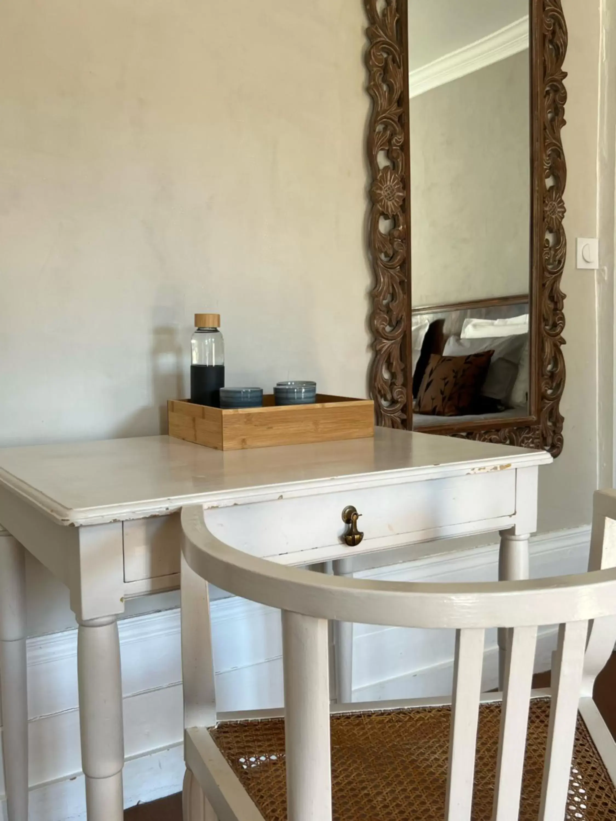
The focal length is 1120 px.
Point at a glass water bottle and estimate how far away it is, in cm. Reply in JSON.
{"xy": [207, 360], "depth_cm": 199.0}
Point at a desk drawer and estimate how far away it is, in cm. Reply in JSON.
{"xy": [375, 522], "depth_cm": 165.5}
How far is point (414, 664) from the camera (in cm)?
240.8
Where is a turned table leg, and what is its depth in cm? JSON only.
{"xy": [510, 573], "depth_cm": 180.7}
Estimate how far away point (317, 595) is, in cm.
117.7
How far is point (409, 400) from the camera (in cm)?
231.4
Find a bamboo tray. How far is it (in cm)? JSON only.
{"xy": [271, 423], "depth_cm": 185.6}
